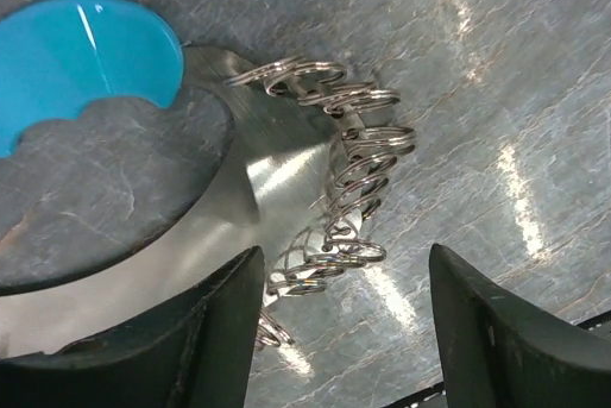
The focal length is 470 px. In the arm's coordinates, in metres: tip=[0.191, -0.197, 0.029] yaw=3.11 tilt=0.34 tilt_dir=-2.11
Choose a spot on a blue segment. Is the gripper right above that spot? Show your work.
Blue segment: pixel (67, 52)
Where the gripper would land: (337, 220)
Error right in the image ≈ -0.068 m
Error up in the image ≈ 0.064 m
Image right, in the arm's axes = (cos(yaw), sin(yaw)) = (cos(3.11), sin(3.11)) = (-1.000, 0.032)
Image up, in the arm's axes = (-sin(yaw), cos(yaw)) = (-0.032, -1.000)
Move = error right × image right + error up × image up = -0.068 × (-1.000, 0.032) + 0.064 × (-0.032, -1.000) = (0.066, -0.066) m
Goal = tip + move = (0.191, -0.197) + (0.066, -0.066) = (0.257, -0.263) m
Distance to move = √(0.066² + (-0.066)²) = 0.093 m
Lined up (within 0.02 m)? 0.093 ≥ 0.02, so no
